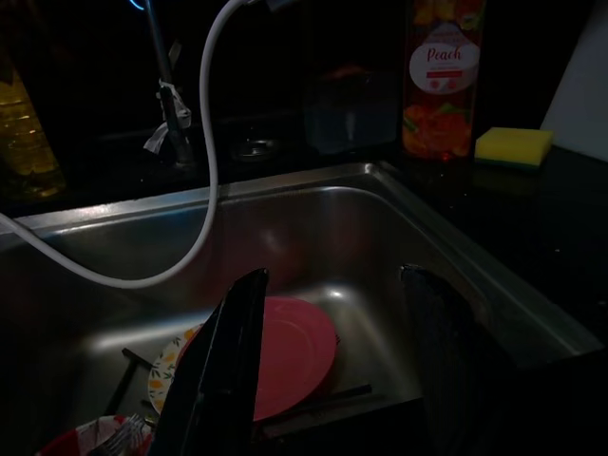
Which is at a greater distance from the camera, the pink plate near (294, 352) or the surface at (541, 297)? The pink plate near (294, 352) lies farther out.
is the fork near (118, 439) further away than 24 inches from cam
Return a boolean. False
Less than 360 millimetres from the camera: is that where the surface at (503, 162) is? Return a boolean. False
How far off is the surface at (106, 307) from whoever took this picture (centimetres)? Close to 53.5 centimetres.
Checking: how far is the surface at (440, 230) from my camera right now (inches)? Maybe 15.1 inches.
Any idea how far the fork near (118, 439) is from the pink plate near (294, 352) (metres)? Close to 0.214 metres.
